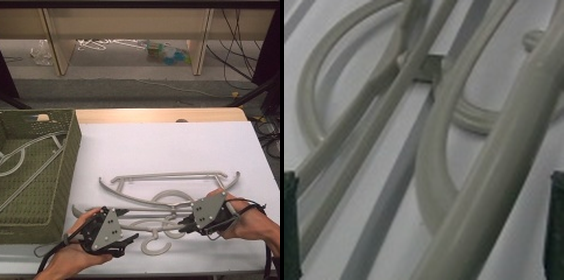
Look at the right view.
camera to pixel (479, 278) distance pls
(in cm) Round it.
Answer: 17cm
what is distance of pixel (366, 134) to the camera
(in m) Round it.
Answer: 0.22m
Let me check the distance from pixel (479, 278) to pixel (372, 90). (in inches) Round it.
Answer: 4in
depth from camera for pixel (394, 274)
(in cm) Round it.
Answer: 18cm
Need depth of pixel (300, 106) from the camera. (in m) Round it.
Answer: 0.23m
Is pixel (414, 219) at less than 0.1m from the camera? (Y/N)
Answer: N
